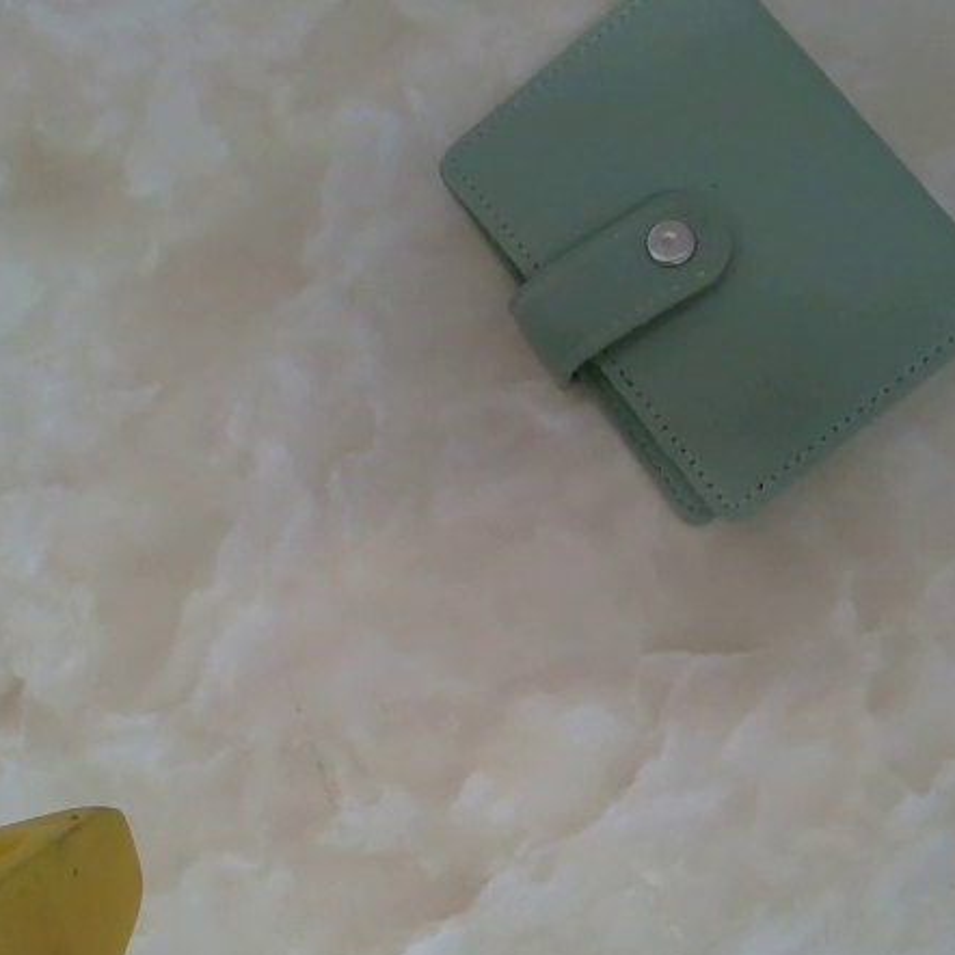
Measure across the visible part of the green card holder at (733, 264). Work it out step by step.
Actual span ~ 10.4 cm
Edge pixels: (554, 63), (861, 426)
Apparent span = sqrt((861 - 554)**2 + (426 - 63)**2) = 475 px
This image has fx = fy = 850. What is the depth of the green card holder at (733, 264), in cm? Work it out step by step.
Distance = focal length * actual span / apparent span = 850 * 10.4 / 475 = 18.6 cm
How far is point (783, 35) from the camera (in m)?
0.18
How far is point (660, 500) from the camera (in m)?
0.18
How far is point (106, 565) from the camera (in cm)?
20.2
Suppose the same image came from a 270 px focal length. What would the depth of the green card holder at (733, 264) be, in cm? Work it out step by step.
Distance = focal length * actual span / apparent span = 270 * 10.4 / 475 = 5.9 cm
